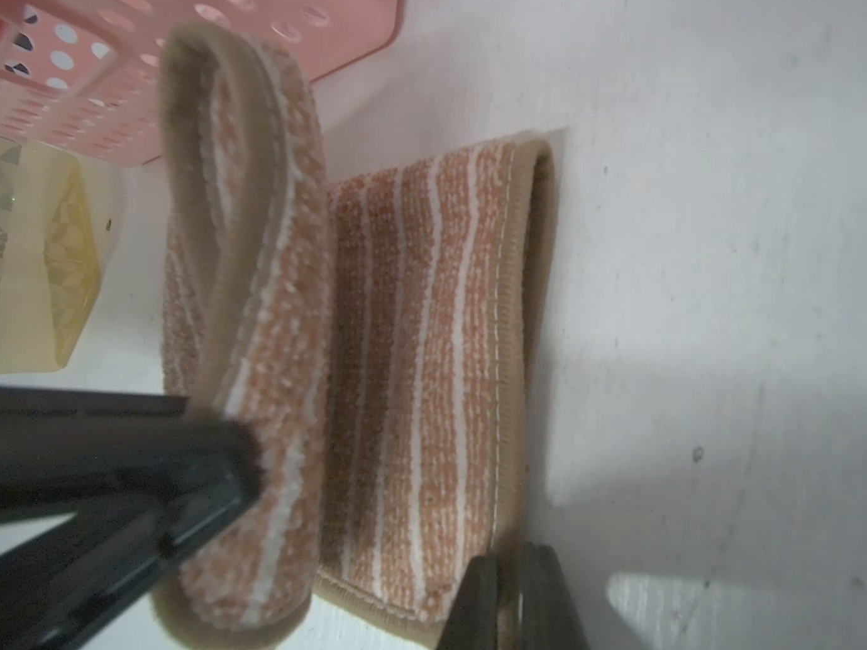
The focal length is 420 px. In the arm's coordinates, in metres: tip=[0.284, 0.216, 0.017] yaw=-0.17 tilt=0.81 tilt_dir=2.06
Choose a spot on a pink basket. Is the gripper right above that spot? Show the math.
Pink basket: pixel (53, 14)
Going straight down, the gripper lands at: (489, 543)
Gap right in the image ≈ -0.112 m
Gap up in the image ≈ 0.139 m
Image right, in the arm's axes = (cos(yaw), sin(yaw)) = (cos(-0.17), sin(-0.17)) = (0.986, -0.169)
Image up, in the arm's axes = (-sin(yaw), cos(yaw)) = (0.169, 0.986)
Move = gap right * image right + gap up * image up = -0.112 * (0.986, -0.169) + 0.139 * (0.169, 0.986) = (-0.087, 0.156) m
Goal = tip + move = (0.284, 0.216) + (-0.087, 0.156) = (0.197, 0.372) m
Distance to move = sqrt((-0.087)^2 + 0.156^2) = 0.179 m
Lined up (within 0.02 m)? 0.179 >= 0.02, so no
